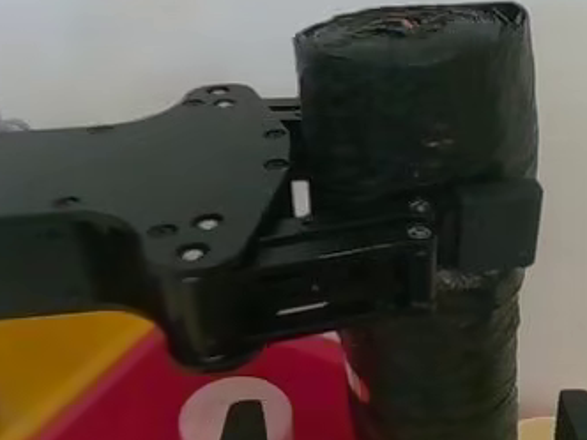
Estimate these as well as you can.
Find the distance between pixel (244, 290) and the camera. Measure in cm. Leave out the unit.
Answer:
12.7
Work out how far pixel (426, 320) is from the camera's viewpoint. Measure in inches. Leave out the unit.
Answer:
6.1
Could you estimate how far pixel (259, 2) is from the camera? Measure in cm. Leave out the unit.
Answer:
32.3
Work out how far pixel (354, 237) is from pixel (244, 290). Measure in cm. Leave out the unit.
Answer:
2.3
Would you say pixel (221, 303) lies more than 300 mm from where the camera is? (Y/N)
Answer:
N
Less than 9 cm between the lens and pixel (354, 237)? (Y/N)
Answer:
N
